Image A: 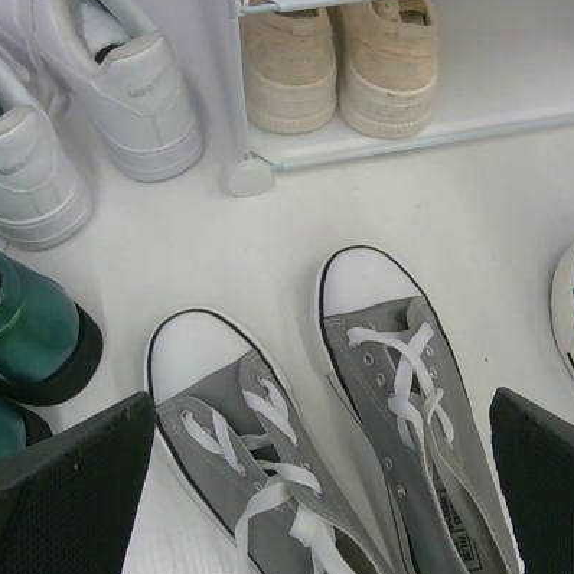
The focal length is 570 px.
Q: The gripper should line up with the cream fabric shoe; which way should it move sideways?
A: right
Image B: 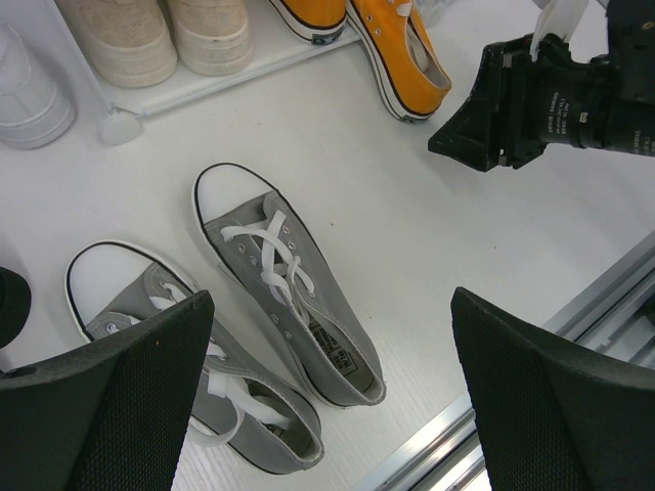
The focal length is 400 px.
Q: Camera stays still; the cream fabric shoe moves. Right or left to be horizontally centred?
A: right
